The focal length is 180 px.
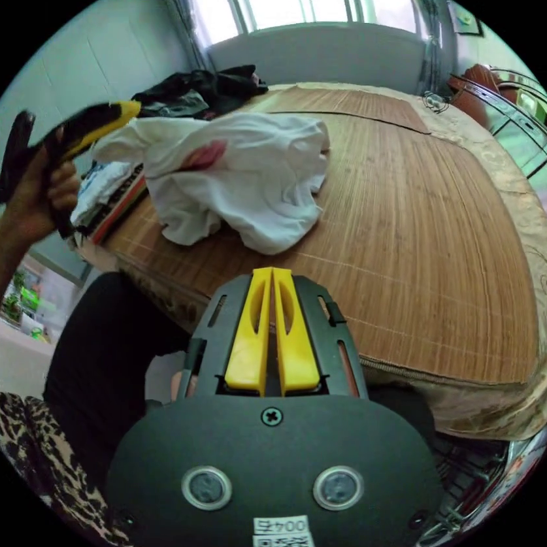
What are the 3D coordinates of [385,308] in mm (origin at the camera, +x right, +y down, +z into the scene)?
(143, 44, 202)

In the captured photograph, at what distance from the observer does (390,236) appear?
0.251 metres

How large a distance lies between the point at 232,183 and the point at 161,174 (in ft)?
0.465

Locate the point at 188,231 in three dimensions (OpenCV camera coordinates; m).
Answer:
(-0.159, -0.079, 0.317)

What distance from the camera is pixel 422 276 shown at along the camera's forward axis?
210 mm

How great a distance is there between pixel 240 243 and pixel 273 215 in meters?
0.072

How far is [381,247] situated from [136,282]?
50.0cm

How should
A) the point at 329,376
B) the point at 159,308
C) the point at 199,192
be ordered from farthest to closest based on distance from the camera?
the point at 159,308, the point at 199,192, the point at 329,376

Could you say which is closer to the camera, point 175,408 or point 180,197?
point 175,408

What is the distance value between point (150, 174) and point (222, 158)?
0.505 feet

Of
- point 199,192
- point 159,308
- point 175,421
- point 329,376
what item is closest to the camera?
point 175,421

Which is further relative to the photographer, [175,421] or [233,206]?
[233,206]

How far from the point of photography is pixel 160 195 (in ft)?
0.991

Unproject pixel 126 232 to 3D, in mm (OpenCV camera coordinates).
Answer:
(-415, -118, 412)

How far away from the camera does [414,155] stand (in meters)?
0.353

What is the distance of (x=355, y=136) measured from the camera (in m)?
0.426

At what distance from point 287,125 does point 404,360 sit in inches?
17.45

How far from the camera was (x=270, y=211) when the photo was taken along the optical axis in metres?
0.302

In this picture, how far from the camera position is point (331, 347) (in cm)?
7.0

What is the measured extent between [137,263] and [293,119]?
460 millimetres

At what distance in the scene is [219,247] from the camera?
302mm

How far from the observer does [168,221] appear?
332 mm

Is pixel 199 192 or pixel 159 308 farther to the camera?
pixel 159 308
